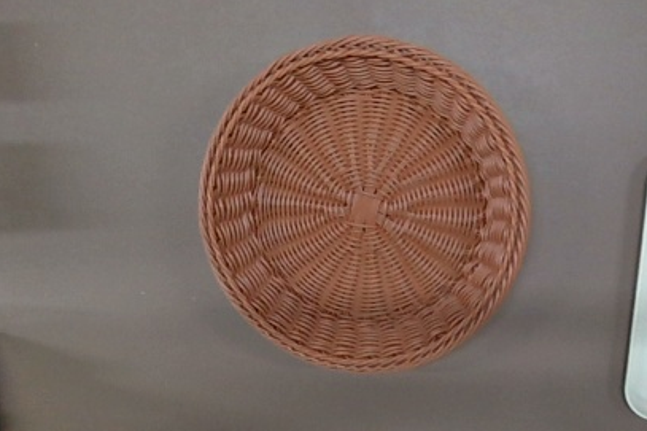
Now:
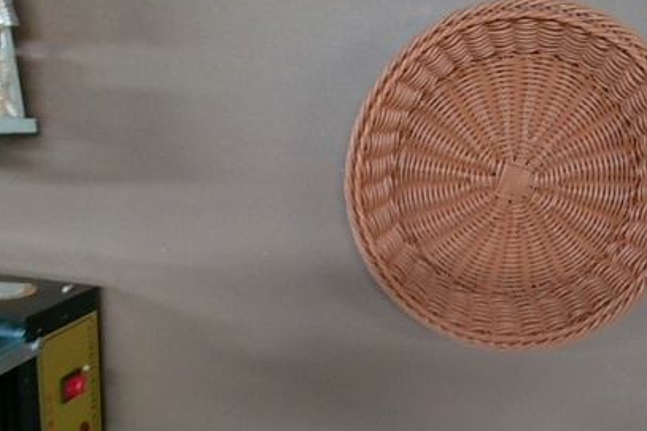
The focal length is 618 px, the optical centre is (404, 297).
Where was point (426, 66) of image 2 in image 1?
[268, 106]
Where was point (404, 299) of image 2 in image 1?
[266, 329]
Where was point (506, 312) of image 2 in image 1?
[370, 336]
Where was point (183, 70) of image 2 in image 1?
[52, 124]
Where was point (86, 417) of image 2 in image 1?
out of view
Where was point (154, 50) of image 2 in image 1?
[24, 106]
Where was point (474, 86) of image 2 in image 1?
[320, 122]
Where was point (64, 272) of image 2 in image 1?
out of view
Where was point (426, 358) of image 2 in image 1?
[305, 386]
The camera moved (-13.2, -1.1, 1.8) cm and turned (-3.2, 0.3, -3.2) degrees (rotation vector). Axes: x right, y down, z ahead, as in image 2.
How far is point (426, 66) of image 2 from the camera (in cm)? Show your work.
In image 1: (268, 106)
Lens distortion: small
With the camera's turn undone = (268, 106) rotated by (3.2, -0.3, 3.2) degrees = (274, 60)
Disparity in x = 274 - 426 = -152 px
Pixels from centre = 274 - 404 = -130 px
Depth = (focal length * move right - pixels from centre * move ahead) / disparity = (618 * (-13.2) - (-130) * 1.8) / (-152) = (-8157.6 - (-234)) / (-152) = -7923.6 / (-152) = 52.1 cm
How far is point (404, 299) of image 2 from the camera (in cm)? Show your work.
In image 1: (266, 329)
Lens distortion: small
With the camera's turn undone = (266, 329) rotated by (3.2, -0.3, 3.2) degrees = (262, 287)
Disparity in x = 262 - 404 = -142 px
Pixels from centre = 262 - 404 = -142 px
Depth = (focal length * move right - pixels from centre * move ahead) / disparity = (618 * (-13.2) - (-142) * 1.8) / (-142) = (-8157.6 - (-255.6)) / (-142) = -7902 / (-142) = 55.6 cm
